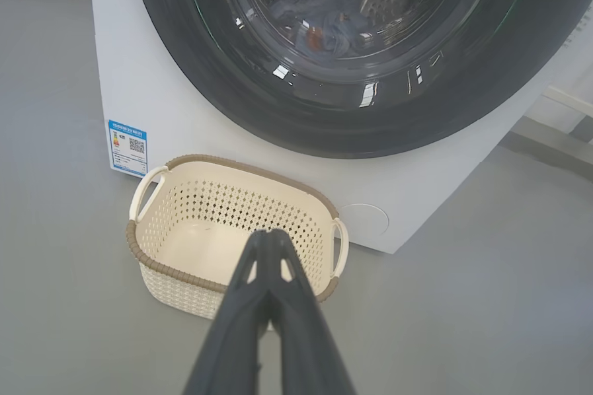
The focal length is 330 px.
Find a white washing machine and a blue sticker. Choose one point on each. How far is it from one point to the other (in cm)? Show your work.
White washing machine: at (344, 68), depth ≈ 43.2 cm
Blue sticker: at (127, 137), depth ≈ 53.4 cm
Difference in the image plane ≈ 34.8 cm
Depth difference = 53.4 - 43.2 = 10.2 cm
Total distance = √(difference in the image plane² + depth difference²) = √(34.8² + 10.2²) = 36.3 cm
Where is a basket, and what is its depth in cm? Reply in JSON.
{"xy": [217, 199], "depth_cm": 56.4}
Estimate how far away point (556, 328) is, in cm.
64.9
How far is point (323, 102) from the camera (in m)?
0.42
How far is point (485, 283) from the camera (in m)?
0.68
